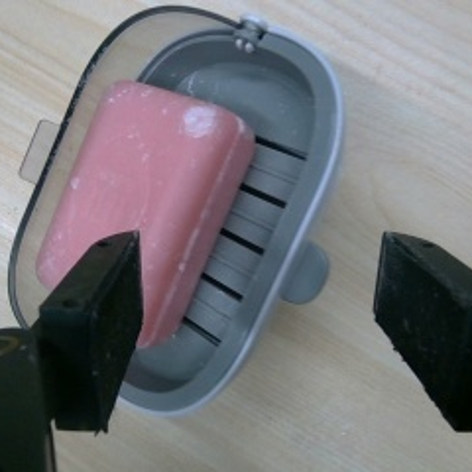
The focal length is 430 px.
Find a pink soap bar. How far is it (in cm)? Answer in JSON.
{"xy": [164, 158], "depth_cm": 14.1}
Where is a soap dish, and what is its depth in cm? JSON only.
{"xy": [240, 63], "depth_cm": 15.8}
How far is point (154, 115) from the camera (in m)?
0.143
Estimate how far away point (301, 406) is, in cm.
18.9
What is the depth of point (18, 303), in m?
0.198
